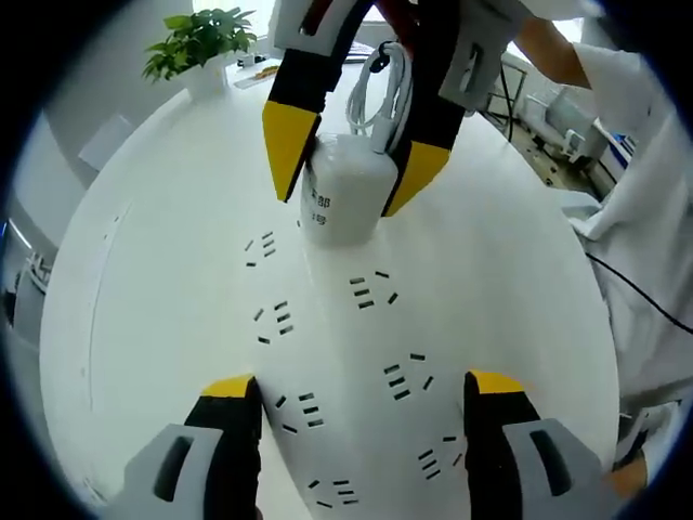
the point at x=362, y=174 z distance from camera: 8.5 centimetres.
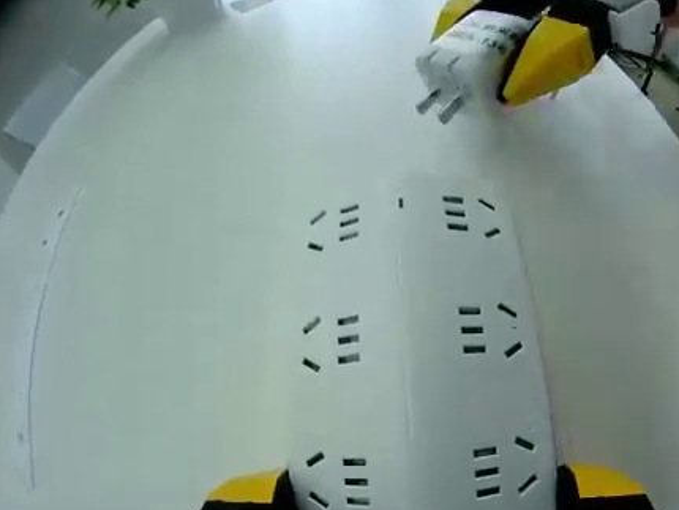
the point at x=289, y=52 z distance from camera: 29.3 centimetres.
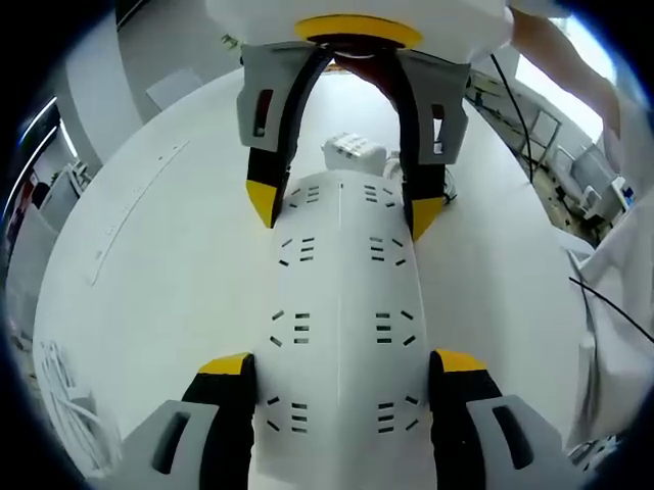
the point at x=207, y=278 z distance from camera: 14.5 centimetres.
